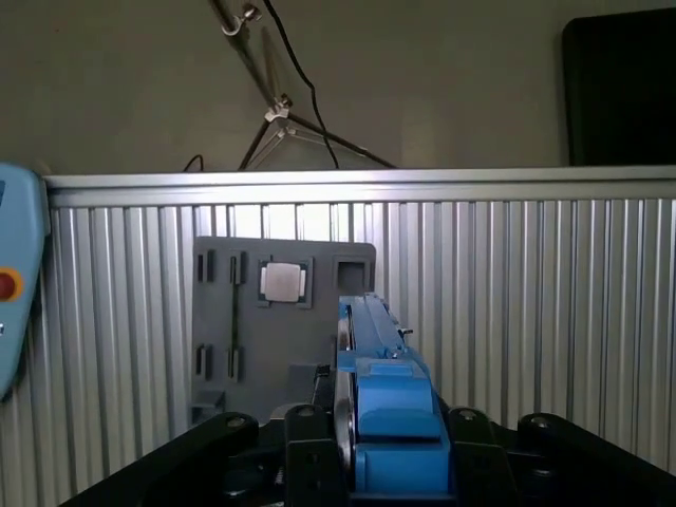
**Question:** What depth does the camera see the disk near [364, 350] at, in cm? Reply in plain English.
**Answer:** Looking through the camera, the disk near [364, 350] is about 15 cm away.

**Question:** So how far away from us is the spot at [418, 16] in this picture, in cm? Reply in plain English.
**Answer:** The z-distance from the camera to the spot at [418, 16] is 126 cm.

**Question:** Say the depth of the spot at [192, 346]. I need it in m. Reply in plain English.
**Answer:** The range from the camera to the spot at [192, 346] is 0.47 m.

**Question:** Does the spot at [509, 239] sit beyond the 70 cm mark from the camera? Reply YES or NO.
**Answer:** NO

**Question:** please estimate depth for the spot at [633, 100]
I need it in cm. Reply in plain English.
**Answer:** Looking through the camera, the spot at [633, 100] is about 116 cm away.

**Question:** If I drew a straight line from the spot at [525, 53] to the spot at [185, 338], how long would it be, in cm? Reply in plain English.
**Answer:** The actual distance between the spot at [525, 53] and the spot at [185, 338] is close to 132 cm.

